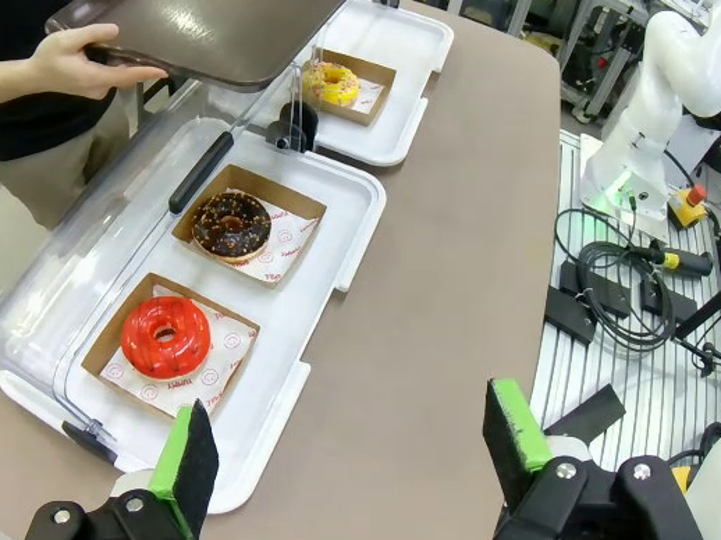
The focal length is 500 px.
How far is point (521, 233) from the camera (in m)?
0.66
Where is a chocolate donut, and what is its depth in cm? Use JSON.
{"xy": [230, 230], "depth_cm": 58.3}
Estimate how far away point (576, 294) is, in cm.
77.0
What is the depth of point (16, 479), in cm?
42.1
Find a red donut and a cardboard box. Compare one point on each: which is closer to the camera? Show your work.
Red donut: pixel (166, 334), depth ≈ 50.6 cm
Cardboard box: pixel (373, 73), depth ≈ 79.9 cm
Compare the depths: 50.6 < 79.9
Closer to the camera: red donut
